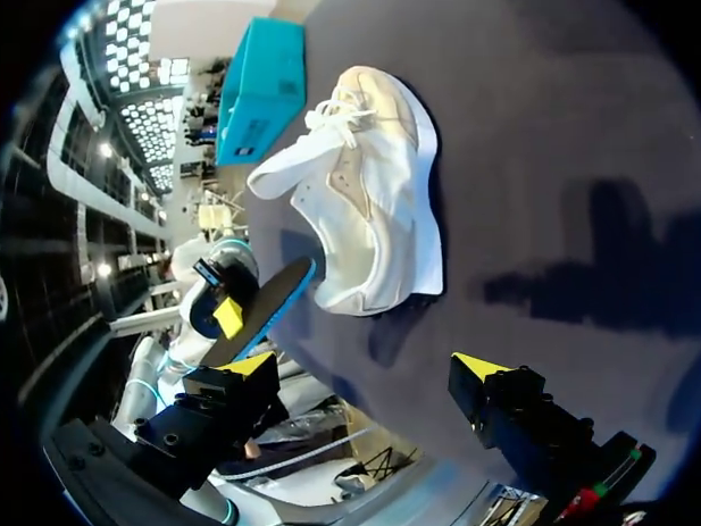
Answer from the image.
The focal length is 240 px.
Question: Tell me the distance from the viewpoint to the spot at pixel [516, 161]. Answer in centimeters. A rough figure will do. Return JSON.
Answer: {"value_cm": 15}

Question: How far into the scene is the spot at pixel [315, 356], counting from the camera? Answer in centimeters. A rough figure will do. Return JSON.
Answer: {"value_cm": 55}

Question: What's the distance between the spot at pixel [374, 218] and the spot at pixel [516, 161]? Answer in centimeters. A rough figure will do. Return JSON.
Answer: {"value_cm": 13}

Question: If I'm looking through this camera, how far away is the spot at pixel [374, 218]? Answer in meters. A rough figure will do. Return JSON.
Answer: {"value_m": 0.18}

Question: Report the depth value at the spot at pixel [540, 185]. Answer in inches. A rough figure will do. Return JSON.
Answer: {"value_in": 6}

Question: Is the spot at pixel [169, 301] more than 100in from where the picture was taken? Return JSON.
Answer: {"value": true}

